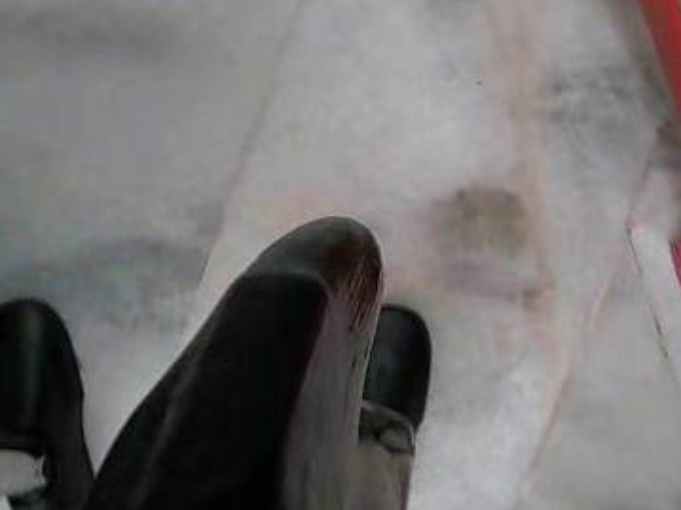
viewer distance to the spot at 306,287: 7.6 centimetres
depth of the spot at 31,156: 64.5 centimetres
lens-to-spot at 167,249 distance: 63.7 centimetres
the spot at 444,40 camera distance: 59.3 centimetres
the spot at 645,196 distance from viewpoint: 58.9 centimetres
